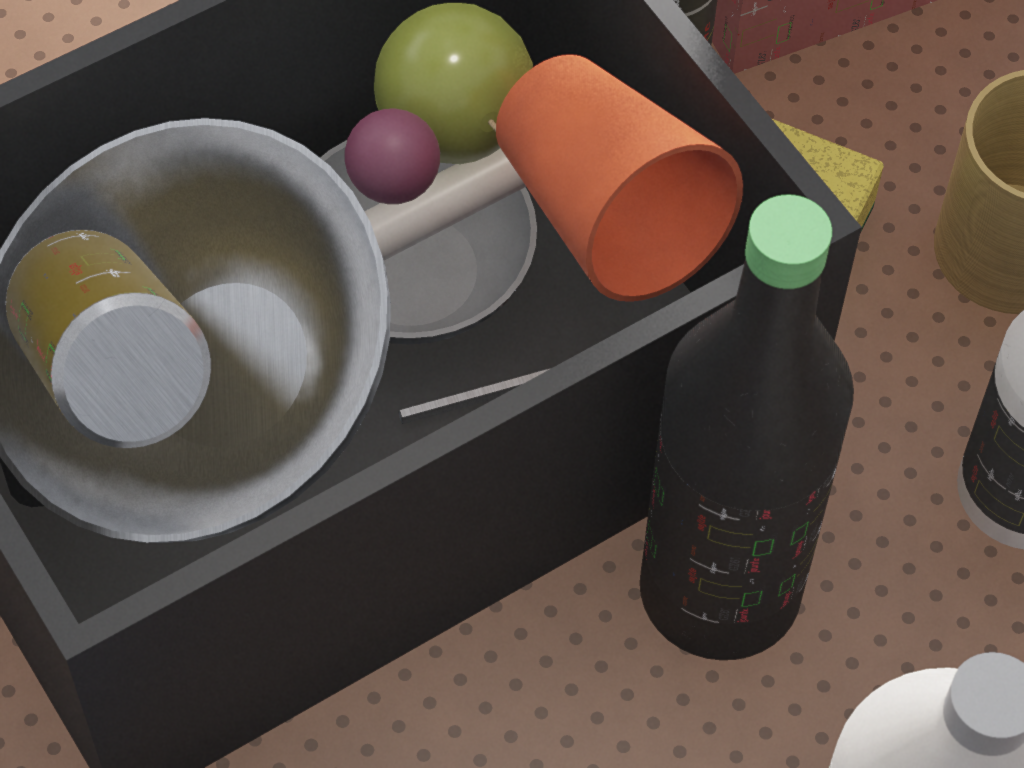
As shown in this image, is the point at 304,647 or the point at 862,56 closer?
the point at 304,647

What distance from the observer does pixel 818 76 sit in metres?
1.35

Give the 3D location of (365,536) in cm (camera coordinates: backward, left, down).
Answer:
(-106.3, 6.0, 6.3)

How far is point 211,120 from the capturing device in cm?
113.8

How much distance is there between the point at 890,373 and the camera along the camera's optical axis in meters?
1.26

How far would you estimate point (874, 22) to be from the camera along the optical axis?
137.0 cm

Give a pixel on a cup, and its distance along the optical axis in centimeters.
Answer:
(596, 154), 109.9 centimeters

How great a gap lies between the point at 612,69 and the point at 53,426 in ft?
1.03

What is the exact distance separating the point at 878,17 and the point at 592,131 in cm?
31.7

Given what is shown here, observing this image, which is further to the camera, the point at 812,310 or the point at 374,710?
the point at 374,710

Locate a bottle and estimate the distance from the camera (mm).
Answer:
(748, 448), 1019 mm

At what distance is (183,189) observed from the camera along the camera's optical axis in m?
1.17

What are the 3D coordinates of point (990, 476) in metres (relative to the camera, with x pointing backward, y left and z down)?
(-1.183, -0.219, 0.042)

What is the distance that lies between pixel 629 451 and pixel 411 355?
15.7 centimetres

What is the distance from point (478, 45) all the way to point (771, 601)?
0.920ft

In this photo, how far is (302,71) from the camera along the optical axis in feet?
4.05

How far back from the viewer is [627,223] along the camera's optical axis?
1162 mm

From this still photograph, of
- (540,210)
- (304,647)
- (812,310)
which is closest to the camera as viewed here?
(812,310)

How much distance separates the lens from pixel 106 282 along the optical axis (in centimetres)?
106.7
